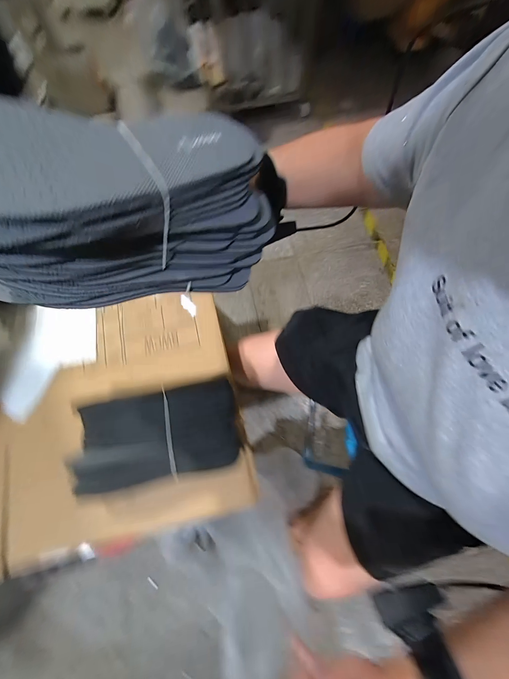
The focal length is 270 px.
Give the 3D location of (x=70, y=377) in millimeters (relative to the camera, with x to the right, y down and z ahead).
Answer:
(-321, 66, 468)

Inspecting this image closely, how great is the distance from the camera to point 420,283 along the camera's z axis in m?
0.23

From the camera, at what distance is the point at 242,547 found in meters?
0.49

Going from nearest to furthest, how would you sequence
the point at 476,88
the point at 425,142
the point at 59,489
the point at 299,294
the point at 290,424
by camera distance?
the point at 476,88, the point at 425,142, the point at 59,489, the point at 290,424, the point at 299,294

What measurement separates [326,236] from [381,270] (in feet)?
0.99

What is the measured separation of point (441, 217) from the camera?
20.4 centimetres

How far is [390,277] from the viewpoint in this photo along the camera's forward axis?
3.993ft

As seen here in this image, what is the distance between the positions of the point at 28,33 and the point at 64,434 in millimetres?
2131

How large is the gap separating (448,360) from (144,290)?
272 mm

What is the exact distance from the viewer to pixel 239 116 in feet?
5.08

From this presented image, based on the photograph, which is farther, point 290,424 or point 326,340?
point 290,424

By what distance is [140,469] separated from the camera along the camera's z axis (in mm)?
360

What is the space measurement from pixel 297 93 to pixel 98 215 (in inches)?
76.83

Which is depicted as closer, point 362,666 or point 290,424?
point 362,666

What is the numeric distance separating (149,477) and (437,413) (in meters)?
0.35

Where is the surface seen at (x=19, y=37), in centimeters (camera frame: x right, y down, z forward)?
(-120.7, -155.1, 137.2)

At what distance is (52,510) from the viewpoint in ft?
1.21

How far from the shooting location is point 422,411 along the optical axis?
0.23m

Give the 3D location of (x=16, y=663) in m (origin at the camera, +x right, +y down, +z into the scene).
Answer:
(-0.696, 0.950, 0.783)

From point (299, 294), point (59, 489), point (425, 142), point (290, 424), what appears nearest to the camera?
point (425, 142)

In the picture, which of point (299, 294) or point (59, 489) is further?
point (299, 294)

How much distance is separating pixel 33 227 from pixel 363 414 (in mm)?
426

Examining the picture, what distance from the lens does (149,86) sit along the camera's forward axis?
201.9 cm
